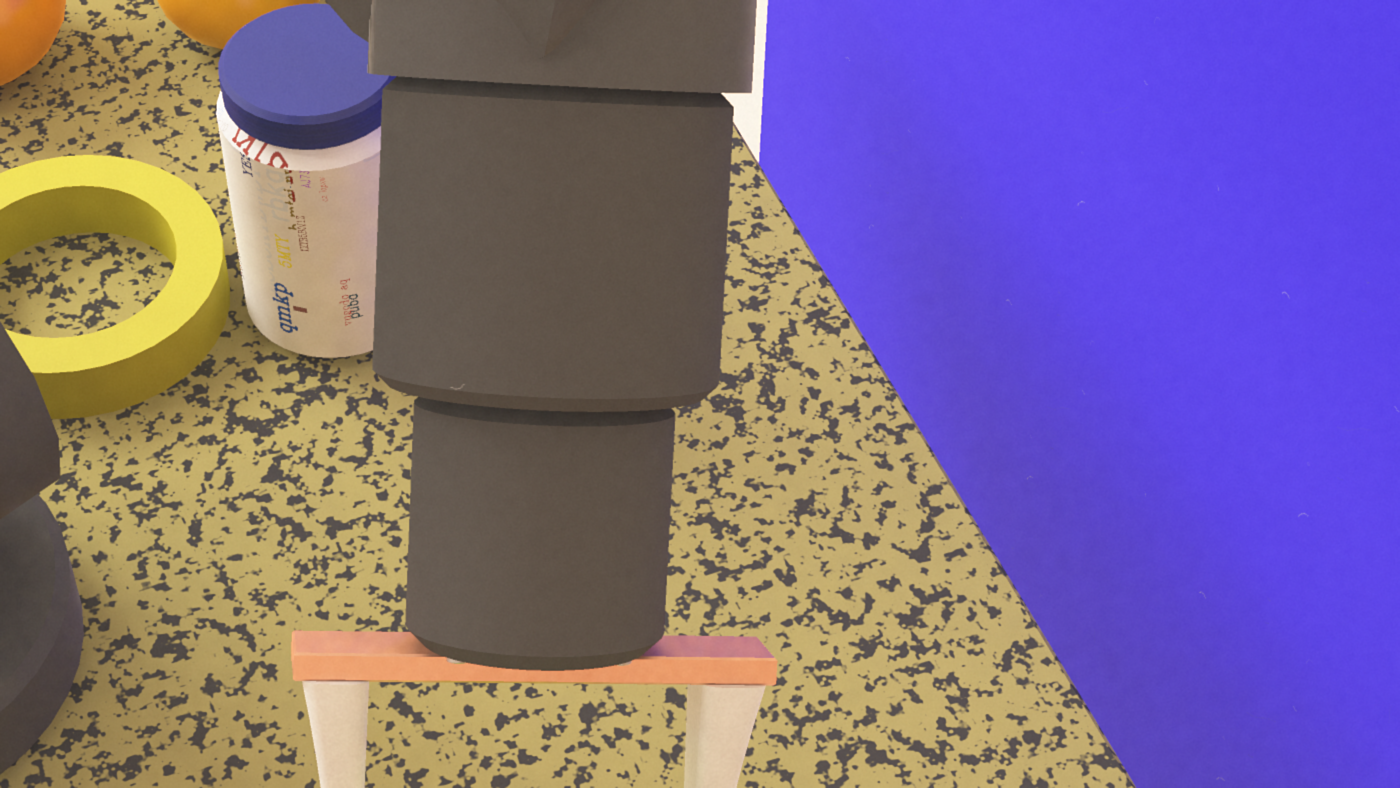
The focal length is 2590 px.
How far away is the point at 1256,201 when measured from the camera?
0.934 meters

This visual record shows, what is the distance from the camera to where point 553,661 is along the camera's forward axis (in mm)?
525

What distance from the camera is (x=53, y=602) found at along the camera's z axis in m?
0.806

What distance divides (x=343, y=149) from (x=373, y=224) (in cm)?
3.5

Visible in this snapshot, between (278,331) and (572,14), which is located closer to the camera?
(572,14)

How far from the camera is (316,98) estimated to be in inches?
33.13

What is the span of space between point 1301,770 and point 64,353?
0.503 meters

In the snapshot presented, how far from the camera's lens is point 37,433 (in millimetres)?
752

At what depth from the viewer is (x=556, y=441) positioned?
51.8 cm

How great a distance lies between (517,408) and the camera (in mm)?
511

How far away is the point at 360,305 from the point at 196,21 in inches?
6.64

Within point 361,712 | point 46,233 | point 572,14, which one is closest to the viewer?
point 572,14

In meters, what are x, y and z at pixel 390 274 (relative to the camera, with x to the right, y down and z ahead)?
(-0.062, -0.024, 0.522)

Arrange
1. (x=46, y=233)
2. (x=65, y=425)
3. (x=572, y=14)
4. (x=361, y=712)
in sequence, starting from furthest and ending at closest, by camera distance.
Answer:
(x=46, y=233), (x=65, y=425), (x=361, y=712), (x=572, y=14)

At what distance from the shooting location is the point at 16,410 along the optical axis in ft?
2.439

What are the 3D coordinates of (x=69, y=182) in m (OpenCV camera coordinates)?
(-0.231, -0.077, 0.946)

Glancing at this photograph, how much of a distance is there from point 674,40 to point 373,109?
35.8cm

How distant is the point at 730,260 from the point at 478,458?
1.470 ft

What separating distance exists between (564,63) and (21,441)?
1.031 ft

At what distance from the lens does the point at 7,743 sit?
2.605 ft

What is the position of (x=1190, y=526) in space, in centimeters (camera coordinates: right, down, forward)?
(20.1, 5.4, 105.9)

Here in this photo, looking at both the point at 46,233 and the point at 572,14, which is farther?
the point at 46,233
